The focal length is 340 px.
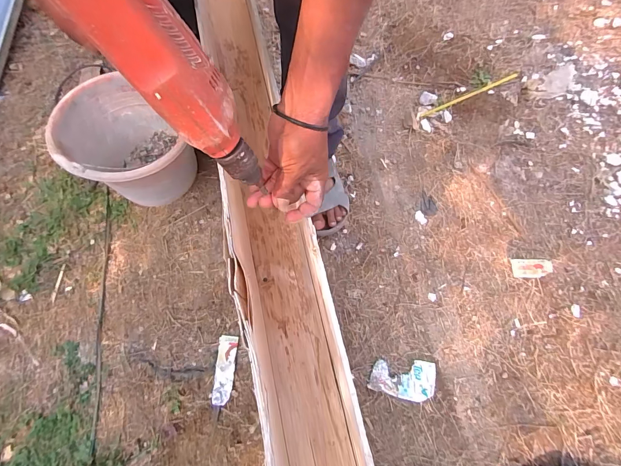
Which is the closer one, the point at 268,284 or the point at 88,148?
the point at 268,284

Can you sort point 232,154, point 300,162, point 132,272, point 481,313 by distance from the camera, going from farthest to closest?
point 132,272, point 481,313, point 300,162, point 232,154

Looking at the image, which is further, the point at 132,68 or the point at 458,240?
the point at 458,240

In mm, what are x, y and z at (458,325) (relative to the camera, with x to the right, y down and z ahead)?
(296, 184, 684)

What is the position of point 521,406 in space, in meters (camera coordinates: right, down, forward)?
(0.386, 0.317, 0.632)

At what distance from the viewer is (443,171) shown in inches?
31.94

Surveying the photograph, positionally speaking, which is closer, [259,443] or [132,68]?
[132,68]

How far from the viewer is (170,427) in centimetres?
64.0

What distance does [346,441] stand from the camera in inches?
21.48

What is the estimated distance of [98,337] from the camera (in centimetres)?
72.0

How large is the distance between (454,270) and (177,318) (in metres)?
0.589

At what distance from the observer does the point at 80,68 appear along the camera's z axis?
3.297 feet

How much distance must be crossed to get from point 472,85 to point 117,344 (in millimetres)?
1063

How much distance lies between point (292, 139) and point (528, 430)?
2.189ft

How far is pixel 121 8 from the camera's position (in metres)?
0.209

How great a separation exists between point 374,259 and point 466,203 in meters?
0.250

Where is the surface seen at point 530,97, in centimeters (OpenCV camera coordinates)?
(55.2, -33.9, 84.8)

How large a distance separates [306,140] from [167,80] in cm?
14.3

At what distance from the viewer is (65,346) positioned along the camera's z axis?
28.33 inches

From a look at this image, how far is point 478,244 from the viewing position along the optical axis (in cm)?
73.3

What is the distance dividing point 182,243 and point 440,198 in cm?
59.9

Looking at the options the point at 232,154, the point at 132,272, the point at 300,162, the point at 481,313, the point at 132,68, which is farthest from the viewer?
the point at 132,272

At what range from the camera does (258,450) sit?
24.51 inches
